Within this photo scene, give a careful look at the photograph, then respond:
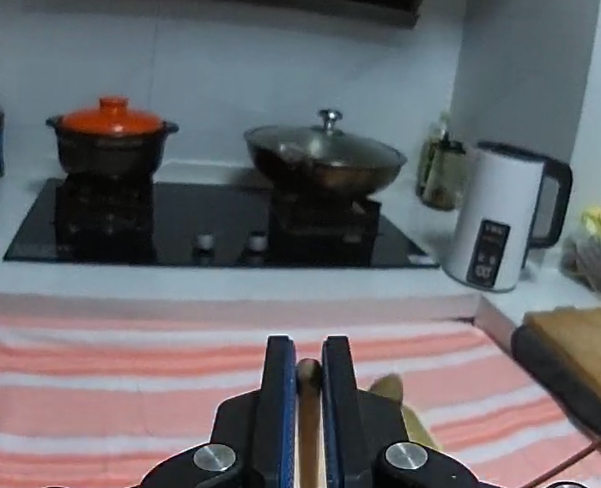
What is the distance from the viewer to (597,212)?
981mm

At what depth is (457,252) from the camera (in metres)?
0.905

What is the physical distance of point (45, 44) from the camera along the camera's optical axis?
104.3 cm

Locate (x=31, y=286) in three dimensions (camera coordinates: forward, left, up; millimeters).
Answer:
(682, 380, -63)

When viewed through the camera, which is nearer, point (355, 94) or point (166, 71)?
point (166, 71)

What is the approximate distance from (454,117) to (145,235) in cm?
88.1

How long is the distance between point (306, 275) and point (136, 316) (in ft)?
0.925

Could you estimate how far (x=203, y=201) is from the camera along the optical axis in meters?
1.101

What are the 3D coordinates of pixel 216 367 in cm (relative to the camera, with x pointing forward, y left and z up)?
(67.8, 10.9, -16.3)

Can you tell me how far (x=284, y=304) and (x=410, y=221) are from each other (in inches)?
20.27

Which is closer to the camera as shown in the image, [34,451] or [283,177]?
[34,451]

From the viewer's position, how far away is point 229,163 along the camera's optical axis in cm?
128.3

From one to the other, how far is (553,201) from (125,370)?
739 mm

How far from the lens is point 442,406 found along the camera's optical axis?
66.0cm

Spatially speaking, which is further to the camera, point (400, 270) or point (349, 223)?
point (349, 223)

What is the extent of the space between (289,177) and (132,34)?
20.54 inches

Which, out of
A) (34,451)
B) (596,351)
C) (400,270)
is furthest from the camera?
(400,270)

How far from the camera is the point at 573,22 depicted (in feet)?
2.956

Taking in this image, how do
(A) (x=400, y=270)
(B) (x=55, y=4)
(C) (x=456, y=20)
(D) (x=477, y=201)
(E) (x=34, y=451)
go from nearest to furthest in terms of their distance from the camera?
(E) (x=34, y=451), (D) (x=477, y=201), (A) (x=400, y=270), (B) (x=55, y=4), (C) (x=456, y=20)

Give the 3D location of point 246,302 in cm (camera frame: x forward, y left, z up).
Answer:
(75.2, 7.6, -8.3)

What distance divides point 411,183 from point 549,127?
0.486 meters

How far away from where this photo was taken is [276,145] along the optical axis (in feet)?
3.162

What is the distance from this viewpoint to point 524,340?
0.746m
